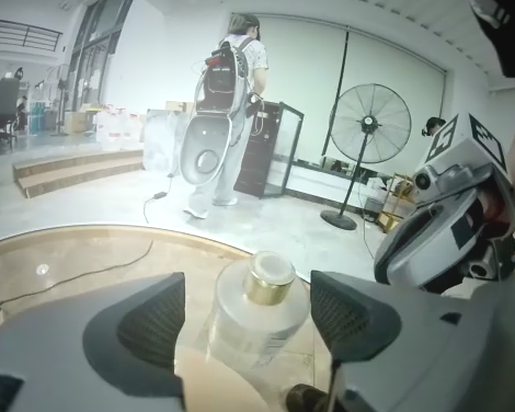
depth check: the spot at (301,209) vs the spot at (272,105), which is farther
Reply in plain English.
From the camera's viewpoint, the farther of the spot at (301,209) and the spot at (272,105) is the spot at (301,209).

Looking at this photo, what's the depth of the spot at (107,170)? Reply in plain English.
The camera sees the spot at (107,170) at a depth of 4.7 feet.

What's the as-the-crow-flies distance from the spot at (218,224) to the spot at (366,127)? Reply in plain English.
The actual distance between the spot at (218,224) and the spot at (366,127) is close to 5.3 feet.

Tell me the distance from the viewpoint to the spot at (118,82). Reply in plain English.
Measured from the camera, the spot at (118,82) is 6.9 feet away.

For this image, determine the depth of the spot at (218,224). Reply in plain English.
Relative to the camera, the spot at (218,224) sits at a depth of 3.9 feet.

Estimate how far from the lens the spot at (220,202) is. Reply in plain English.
The camera is separated from the spot at (220,202) by 4.9 feet.

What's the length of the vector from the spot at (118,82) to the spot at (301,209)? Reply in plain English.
Straight-line distance, the spot at (118,82) to the spot at (301,209): 13.3 feet.

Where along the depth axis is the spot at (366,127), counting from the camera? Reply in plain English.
Relative to the camera, the spot at (366,127) sits at a depth of 4.4 feet.

